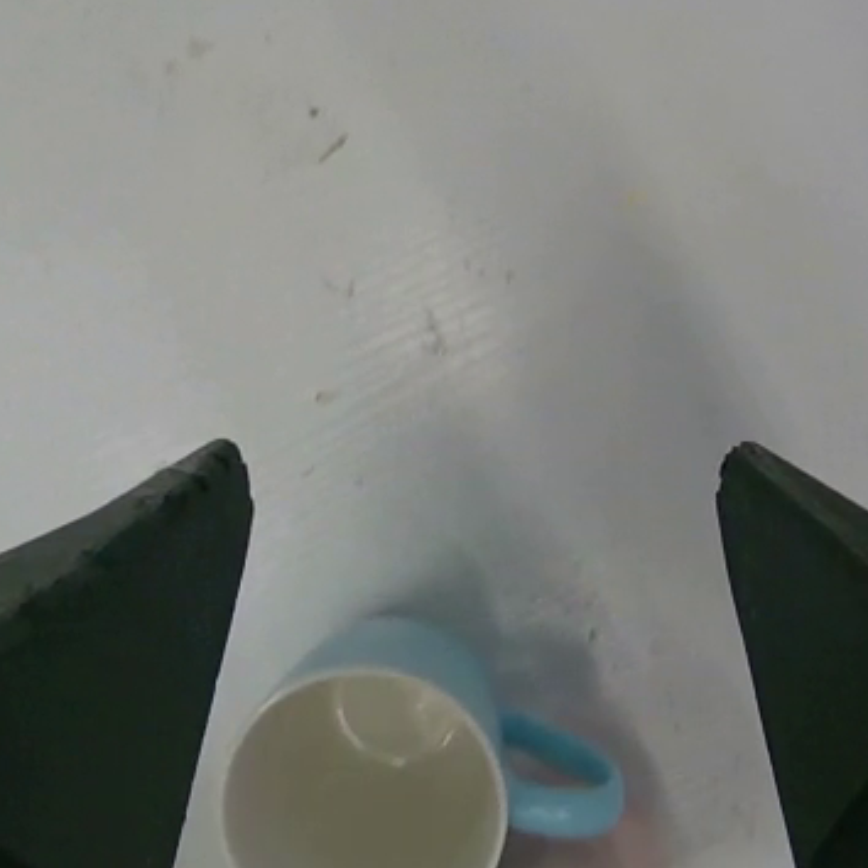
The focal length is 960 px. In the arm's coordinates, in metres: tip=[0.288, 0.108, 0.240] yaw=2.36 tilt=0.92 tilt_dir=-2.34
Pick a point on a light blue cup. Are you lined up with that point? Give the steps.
Light blue cup: at (373, 790)
Where the gripper would land if it went straight down: (500, 415)
Gap right in the image ~ -0.046 m
Gap up in the image ~ -0.136 m
Image right, in the arm's axes = (cos(yaw), sin(yaw)) = (cos(2.36), sin(2.36)) = (-0.710, 0.704)
Image up, in the arm's axes = (-sin(yaw), cos(yaw)) = (-0.704, -0.710)
Move = gap right * image right + gap up * image up = -0.046 * (-0.710, 0.704) + (-0.136) * (-0.704, -0.710) = (0.128, 0.064) m
Target = tip + move = (0.288, 0.108) + (0.128, 0.064) = (0.416, 0.172) m
Distance to move = sqrt(0.128**2 + 0.064**2) = 0.143 m
Lined up (within 0.02 m)? 0.143 >= 0.02, so no
